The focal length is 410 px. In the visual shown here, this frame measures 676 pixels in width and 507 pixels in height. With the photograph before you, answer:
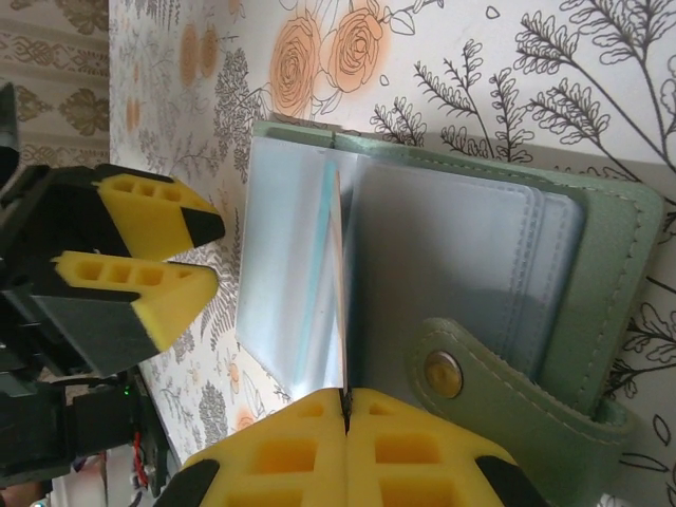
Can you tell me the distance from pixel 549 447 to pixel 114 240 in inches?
8.80

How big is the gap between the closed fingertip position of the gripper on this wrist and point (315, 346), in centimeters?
6.3

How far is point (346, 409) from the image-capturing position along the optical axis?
80mm

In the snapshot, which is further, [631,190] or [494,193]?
[494,193]

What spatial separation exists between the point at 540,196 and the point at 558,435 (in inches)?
1.82

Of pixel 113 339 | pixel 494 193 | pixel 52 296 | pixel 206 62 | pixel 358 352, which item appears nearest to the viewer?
pixel 494 193

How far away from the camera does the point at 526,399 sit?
0.249 ft

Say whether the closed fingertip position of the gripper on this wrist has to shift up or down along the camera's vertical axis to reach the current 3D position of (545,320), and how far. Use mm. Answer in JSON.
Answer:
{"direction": "up", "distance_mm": 22}

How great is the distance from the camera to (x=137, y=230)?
0.724 ft

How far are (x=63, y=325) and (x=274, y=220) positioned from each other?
9.4 centimetres

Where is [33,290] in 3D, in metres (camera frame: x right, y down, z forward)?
(-0.115, 0.014, 0.153)

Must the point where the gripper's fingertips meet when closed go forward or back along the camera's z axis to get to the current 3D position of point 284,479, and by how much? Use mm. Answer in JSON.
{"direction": "back", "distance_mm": 35}

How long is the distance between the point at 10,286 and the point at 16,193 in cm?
6.2

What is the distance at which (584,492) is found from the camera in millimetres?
69

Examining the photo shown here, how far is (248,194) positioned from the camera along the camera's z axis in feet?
0.627

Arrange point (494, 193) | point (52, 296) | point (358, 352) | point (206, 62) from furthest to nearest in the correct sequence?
1. point (206, 62)
2. point (52, 296)
3. point (358, 352)
4. point (494, 193)

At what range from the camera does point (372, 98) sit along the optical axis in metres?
0.131

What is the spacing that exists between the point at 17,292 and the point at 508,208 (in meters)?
0.173

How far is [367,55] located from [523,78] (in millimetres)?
58

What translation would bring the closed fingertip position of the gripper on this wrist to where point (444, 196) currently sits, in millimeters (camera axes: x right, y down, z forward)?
(25, -50, 13)

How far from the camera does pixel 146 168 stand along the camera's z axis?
0.396m

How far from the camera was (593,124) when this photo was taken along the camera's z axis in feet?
0.262

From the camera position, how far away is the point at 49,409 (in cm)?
39.5

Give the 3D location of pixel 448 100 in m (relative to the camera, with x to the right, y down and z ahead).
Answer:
(0.028, -0.040, 0.107)

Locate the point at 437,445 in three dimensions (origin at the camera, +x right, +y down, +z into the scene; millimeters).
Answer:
(16, 32, 68)

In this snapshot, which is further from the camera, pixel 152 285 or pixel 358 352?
pixel 152 285

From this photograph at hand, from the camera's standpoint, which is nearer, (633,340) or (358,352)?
(633,340)
